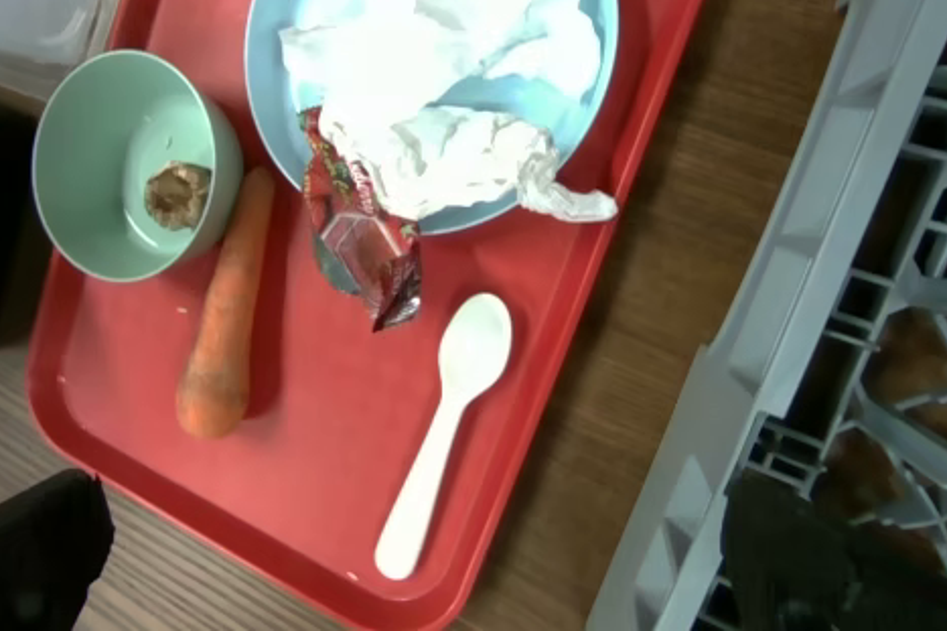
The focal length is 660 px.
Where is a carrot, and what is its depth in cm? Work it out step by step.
Location: (217, 378)
Endpoints: (207, 438), (237, 200)
Size in pixels = sqrt((237 - 207)**2 + (438 - 200)**2) = 240 px
True size ~ 12.5 cm
Depth = focal length * true size / size in pixels = 660 * 12.5 / 240 = 34.4 cm
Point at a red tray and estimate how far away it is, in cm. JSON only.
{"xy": [280, 489], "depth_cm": 36.7}
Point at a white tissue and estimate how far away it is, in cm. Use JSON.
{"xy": [469, 15], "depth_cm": 28.5}
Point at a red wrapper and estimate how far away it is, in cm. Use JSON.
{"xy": [366, 238], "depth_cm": 31.0}
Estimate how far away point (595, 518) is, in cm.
31.5
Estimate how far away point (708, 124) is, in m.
0.294
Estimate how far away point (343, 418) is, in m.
0.352
